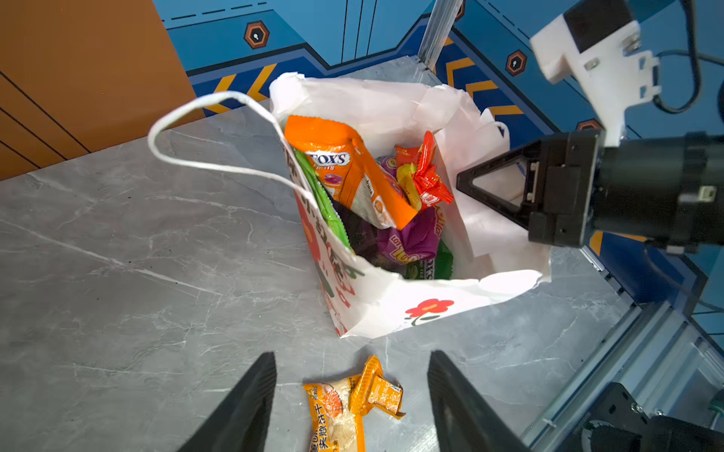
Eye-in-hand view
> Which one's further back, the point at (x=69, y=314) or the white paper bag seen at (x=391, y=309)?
the point at (x=69, y=314)
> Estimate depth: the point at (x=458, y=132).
It's about 24.5cm away.
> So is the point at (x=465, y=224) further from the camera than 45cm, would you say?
no
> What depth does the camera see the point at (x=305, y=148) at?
About 21.3cm.
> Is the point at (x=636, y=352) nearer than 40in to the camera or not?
yes
